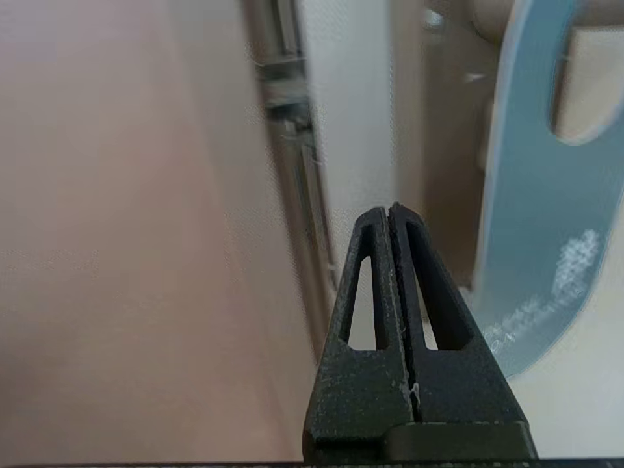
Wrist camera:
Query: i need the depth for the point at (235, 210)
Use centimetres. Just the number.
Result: 23
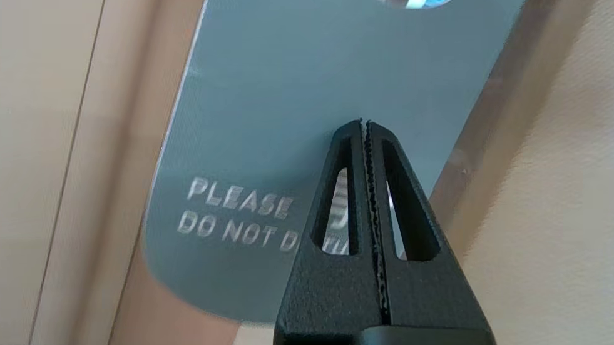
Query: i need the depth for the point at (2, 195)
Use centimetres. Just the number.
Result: 43
